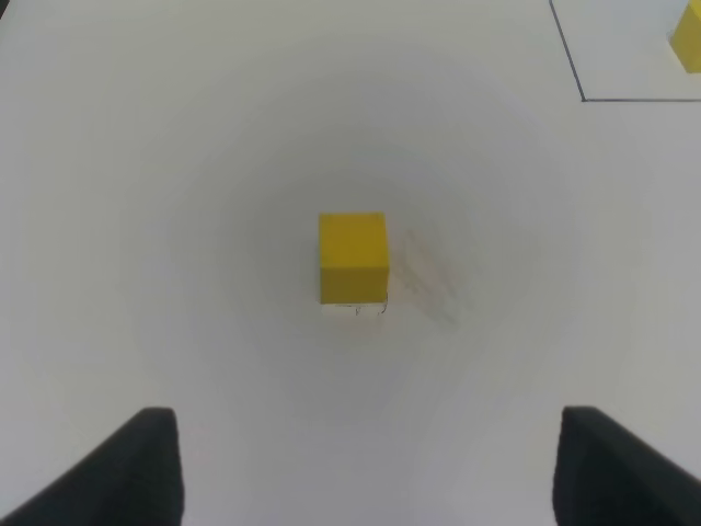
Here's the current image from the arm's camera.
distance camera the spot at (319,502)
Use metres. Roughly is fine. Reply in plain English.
The depth of the spot at (319,502) is 0.33 m.
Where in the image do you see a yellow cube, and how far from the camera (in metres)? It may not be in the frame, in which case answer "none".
(353,255), 0.37 m
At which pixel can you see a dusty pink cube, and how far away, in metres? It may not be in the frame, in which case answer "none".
none
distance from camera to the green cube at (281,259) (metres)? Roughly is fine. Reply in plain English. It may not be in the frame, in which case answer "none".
none
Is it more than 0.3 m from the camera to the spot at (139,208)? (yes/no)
Yes
